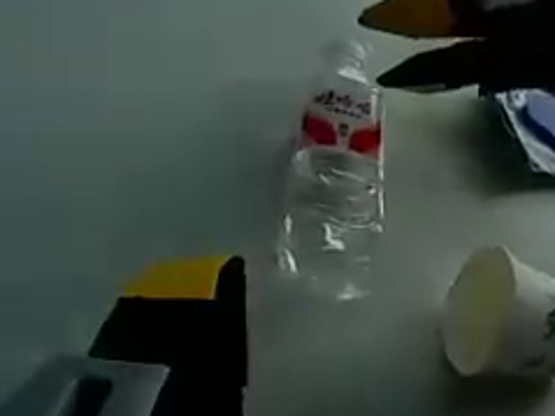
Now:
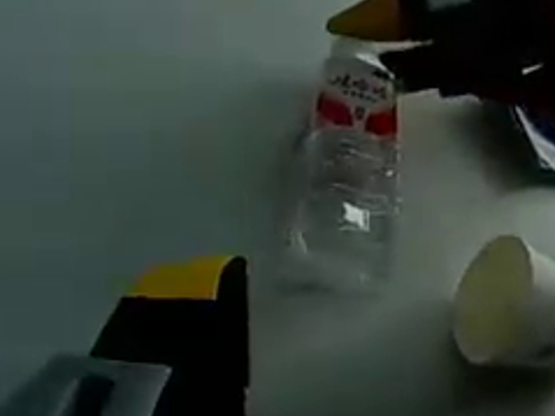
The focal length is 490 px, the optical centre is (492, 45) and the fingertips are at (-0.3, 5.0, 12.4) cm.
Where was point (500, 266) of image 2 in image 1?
[485, 277]
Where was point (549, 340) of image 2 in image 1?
[533, 352]
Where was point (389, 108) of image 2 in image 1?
[373, 123]
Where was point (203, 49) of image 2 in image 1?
[193, 67]
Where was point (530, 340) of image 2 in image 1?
[516, 352]
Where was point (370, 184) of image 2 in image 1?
[351, 203]
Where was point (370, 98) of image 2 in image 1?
[353, 114]
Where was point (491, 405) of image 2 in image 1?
[481, 411]
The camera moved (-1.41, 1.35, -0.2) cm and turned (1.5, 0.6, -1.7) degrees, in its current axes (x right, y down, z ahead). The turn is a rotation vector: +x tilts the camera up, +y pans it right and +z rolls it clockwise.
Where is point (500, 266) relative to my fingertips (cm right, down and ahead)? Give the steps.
Match in image 1: (485, 277)
Lens distortion: too large to triangulate
Depth ~ 23.8 cm
Right of the camera ~ 0.4 cm
Down from the camera ~ 11.5 cm
From the fingertips = (right, down, depth) - fingertips = (0.4, 11.5, 23.8) - (-0.3, 5.0, 12.4) = (0.7, 6.5, 11.4) cm
If I closed now, would that point be between the fingertips? no
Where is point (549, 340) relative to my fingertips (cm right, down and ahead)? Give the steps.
Match in image 1: (533, 352)
Lens distortion: too large to triangulate
Depth ~ 20.8 cm
Right of the camera ~ 2.8 cm
Down from the camera ~ 14.5 cm
From the fingertips = (right, down, depth) - fingertips = (2.8, 14.5, 20.8) - (-0.3, 5.0, 12.4) = (3.1, 9.5, 8.4) cm
If I closed now, would that point be between the fingertips? no
